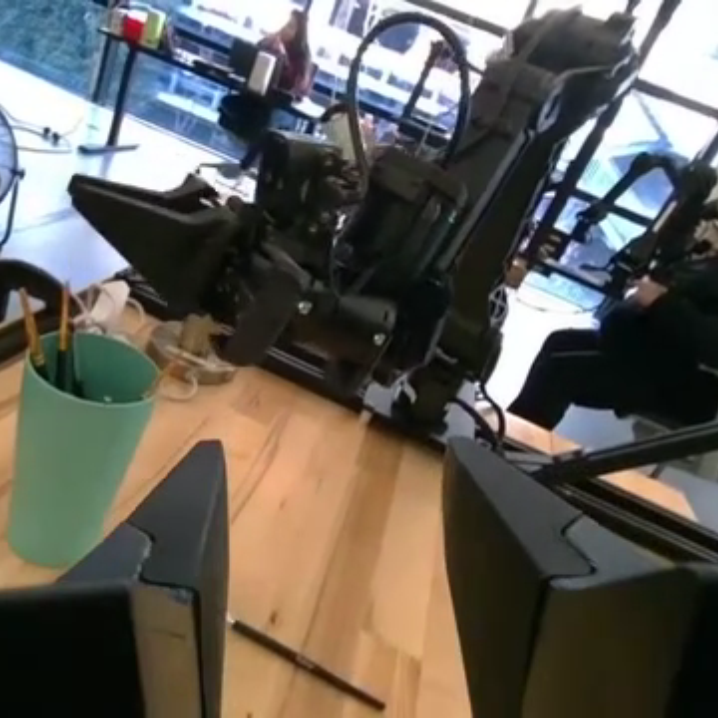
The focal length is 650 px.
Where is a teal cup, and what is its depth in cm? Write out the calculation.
Location: (78, 431)
Opposite edges: (16, 444), (133, 458)
Size in pixels = sqrt((133 - 16)^2 + (458 - 444)^2) = 118 px
Real size: about 6.5 cm
Depth = focal length * real size / size in pixels = 650 * 6.5 / 118 = 35.8 cm
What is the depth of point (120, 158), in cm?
424.4
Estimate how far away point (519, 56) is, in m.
0.470
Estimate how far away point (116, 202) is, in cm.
31.9
